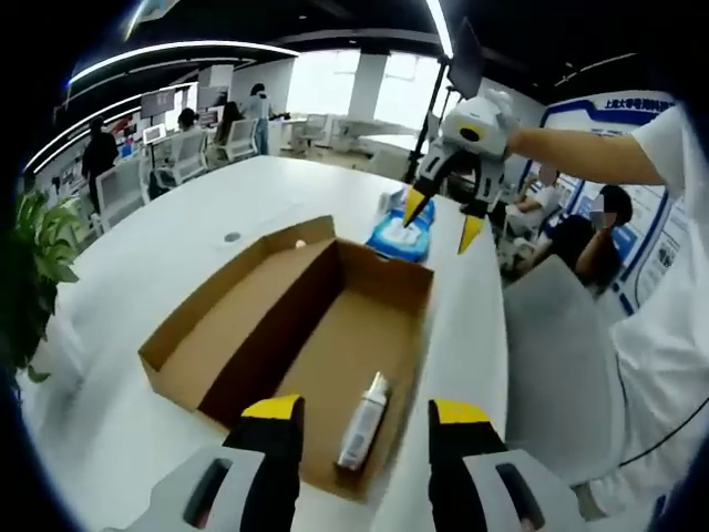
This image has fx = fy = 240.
Prompt: How far back from the lens is the point at <342, 162>?
Response: 3.642 meters

Prompt: Is the point at <374, 293> nearer than 0.9 meters to the camera or not?
Response: yep

Prompt: Work out which of the point at <369, 141> and the point at <545, 207> is closer to the camera.
Response: the point at <545, 207>

Prompt: Compute the depth of the point at <554, 341> in camera coordinates.
Response: 0.279 meters

Prompt: Which lies at a shorter distance from the camera: the point at <249, 348> or the point at <516, 265>?
Response: the point at <249, 348>

